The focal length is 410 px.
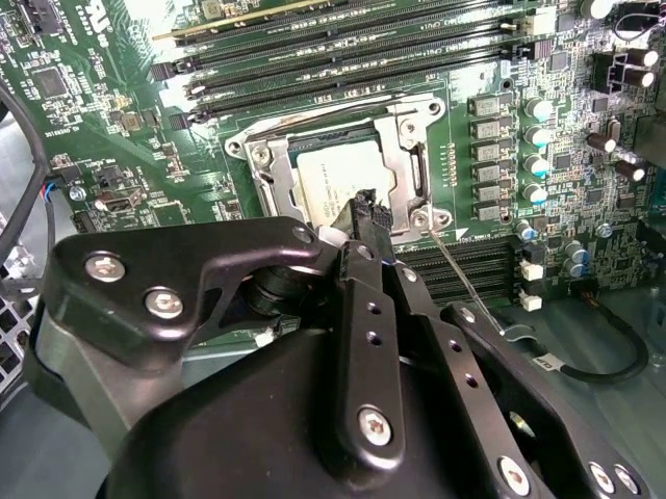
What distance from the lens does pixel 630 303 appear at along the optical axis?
22.2cm

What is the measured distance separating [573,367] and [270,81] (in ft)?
0.64

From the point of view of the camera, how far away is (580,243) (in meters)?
0.22

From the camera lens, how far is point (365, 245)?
131 mm

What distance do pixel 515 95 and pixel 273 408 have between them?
0.570 feet

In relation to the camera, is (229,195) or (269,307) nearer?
(269,307)

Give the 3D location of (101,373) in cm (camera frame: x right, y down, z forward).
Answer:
(-3.7, 2.0, 6.5)

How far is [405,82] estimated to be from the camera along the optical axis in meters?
0.18

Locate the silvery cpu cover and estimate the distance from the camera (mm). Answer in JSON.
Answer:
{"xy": [412, 156], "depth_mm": 192}

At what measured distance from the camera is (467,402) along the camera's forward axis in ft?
0.26

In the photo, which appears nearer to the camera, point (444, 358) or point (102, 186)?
point (444, 358)

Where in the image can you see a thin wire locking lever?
(462, 272)

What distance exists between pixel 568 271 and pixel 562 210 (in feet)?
0.11

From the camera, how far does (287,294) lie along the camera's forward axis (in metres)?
0.11

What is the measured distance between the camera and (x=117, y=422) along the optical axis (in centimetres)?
6.2

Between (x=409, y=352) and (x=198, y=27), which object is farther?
(x=198, y=27)

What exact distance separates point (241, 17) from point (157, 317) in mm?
146

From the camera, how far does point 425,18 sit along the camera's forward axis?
165 millimetres

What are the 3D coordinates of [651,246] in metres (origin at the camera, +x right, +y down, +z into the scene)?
(0.160, 0.000, 0.203)
